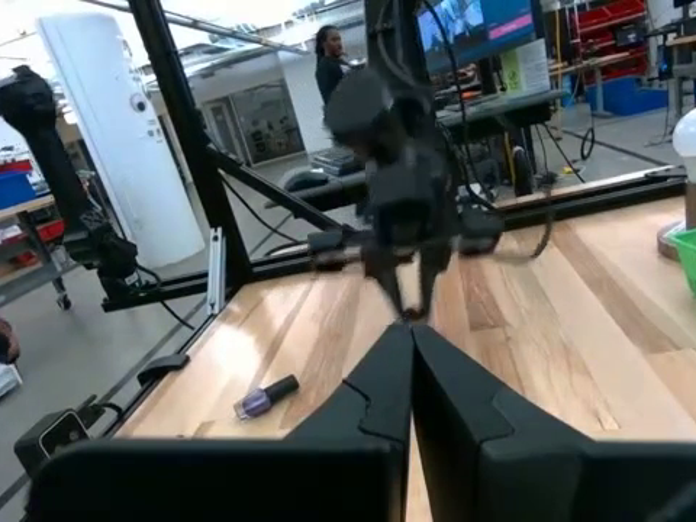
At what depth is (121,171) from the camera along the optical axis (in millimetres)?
3557

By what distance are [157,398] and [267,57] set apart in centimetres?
464.3

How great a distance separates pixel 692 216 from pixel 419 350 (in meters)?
0.54

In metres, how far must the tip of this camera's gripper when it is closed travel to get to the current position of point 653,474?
0.07

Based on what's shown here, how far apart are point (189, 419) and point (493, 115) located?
96.1 cm

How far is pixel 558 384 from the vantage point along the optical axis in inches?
14.36

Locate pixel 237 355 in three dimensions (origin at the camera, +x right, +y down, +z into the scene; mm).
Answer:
(-133, 114, 569)

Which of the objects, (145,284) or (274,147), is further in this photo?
(274,147)

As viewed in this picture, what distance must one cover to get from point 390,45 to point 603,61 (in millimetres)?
5885

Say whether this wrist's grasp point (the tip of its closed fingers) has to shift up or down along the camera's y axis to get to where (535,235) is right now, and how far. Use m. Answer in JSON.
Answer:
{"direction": "up", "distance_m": 0.055}

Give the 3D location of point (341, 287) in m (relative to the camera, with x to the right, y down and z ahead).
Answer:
(-0.009, 0.039, 0.686)

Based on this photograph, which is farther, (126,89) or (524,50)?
(126,89)

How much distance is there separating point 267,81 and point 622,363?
4772mm

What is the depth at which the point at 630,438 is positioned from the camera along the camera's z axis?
0.30 meters

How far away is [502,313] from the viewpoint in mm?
490

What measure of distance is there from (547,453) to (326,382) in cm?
43.3

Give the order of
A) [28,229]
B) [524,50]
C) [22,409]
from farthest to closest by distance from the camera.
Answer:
[28,229]
[22,409]
[524,50]

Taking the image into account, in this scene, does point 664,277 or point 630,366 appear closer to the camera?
point 630,366

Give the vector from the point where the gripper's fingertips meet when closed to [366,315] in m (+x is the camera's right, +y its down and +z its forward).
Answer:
(0.008, 0.048, 0.468)

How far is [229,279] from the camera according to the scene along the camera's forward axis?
0.80m

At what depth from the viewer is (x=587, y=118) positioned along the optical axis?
5.69 metres

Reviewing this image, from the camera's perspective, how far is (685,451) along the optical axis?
0.03 metres

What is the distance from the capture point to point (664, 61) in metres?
4.76

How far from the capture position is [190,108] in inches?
28.98

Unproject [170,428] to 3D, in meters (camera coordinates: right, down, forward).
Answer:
(-0.172, 0.162, 0.460)

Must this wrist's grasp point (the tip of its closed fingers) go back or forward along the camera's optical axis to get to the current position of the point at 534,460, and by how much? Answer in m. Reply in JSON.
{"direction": "back", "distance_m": 0.064}

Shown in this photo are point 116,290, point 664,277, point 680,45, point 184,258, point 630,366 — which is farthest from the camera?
point 680,45
